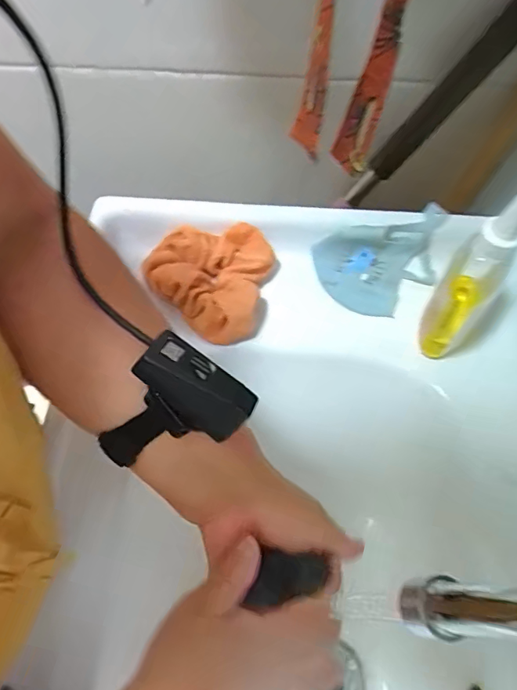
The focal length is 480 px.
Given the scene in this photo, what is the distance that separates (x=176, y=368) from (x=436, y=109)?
39.6 centimetres

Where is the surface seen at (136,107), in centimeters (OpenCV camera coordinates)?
(-14.6, -28.4, 57.8)

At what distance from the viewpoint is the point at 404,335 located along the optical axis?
0.458 m

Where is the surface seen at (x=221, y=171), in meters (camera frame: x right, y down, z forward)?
(-0.047, -0.221, 0.615)

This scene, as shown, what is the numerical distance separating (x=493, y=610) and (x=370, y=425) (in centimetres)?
32.2

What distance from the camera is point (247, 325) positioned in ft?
1.443

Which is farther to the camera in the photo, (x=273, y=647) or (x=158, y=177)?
(x=158, y=177)

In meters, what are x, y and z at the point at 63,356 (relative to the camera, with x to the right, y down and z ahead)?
(-0.118, 0.007, 0.291)

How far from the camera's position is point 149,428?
304 millimetres

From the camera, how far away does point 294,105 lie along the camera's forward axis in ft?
1.536

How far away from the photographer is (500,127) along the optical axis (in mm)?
529

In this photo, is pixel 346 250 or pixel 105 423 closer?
pixel 105 423

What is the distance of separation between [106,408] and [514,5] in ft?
1.538

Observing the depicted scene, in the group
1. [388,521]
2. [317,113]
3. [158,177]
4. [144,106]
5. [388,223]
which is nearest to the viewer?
[317,113]

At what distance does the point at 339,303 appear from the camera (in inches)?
19.00

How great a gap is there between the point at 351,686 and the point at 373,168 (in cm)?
52.4

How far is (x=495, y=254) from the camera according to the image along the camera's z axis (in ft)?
1.147

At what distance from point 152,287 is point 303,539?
0.249 m

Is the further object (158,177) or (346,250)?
(158,177)

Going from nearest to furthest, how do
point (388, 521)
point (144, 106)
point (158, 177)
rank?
1. point (388, 521)
2. point (144, 106)
3. point (158, 177)

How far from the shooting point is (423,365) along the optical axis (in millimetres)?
451

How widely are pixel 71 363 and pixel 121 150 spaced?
44.1cm

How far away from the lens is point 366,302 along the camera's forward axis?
480 millimetres
